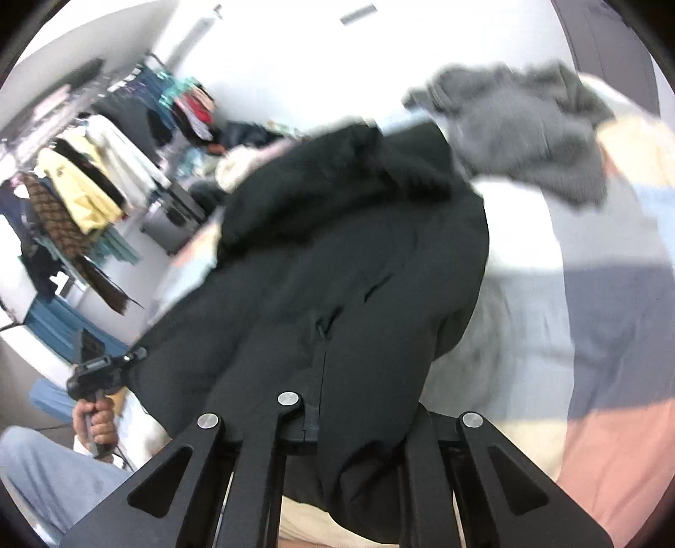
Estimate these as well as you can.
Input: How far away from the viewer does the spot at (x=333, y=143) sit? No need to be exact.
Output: 14 in
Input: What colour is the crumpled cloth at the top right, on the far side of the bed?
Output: Grey
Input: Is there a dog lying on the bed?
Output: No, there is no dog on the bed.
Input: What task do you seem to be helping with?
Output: A piece of clothing is being handled over a bed with grippers, perhaps to fold it or lay it out.
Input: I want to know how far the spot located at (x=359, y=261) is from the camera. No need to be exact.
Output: 12 in
